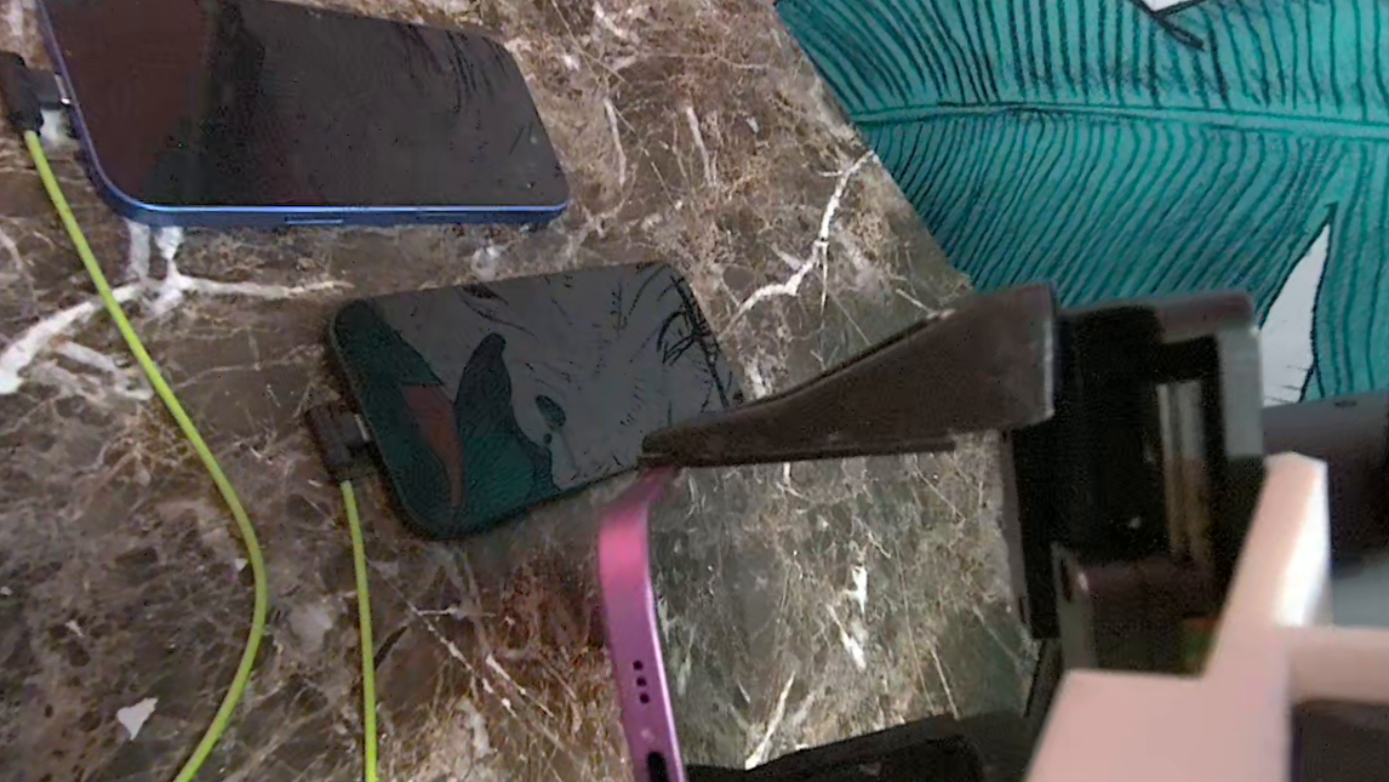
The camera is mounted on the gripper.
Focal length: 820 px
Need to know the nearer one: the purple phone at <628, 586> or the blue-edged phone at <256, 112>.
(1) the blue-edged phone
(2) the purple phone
(2) the purple phone
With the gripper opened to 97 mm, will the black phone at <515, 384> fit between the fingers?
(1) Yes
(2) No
(1) Yes
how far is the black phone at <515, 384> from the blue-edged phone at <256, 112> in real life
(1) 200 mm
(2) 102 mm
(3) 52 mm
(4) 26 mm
(2) 102 mm
